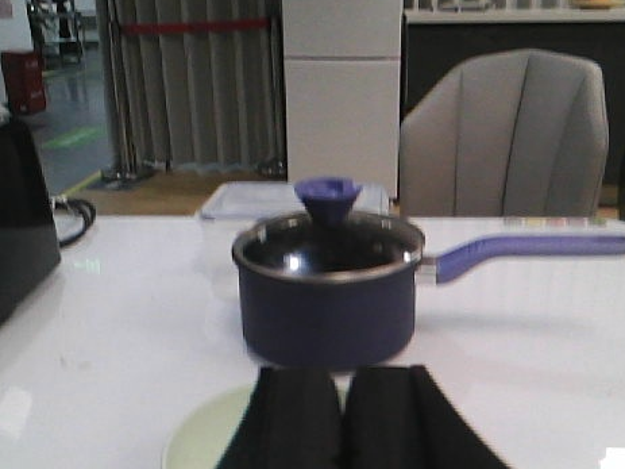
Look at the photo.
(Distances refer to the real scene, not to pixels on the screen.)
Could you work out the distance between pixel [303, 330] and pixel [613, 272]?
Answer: About 16.4 inches.
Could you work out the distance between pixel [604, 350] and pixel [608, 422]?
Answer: About 4.5 inches.
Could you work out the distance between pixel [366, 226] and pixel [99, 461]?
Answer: About 11.5 inches.
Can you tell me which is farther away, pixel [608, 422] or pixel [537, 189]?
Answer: Pixel [537, 189].
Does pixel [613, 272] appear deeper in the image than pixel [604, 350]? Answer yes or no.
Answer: Yes.
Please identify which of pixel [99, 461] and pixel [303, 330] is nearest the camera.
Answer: Pixel [99, 461].
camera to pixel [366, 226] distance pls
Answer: About 23.9 inches.
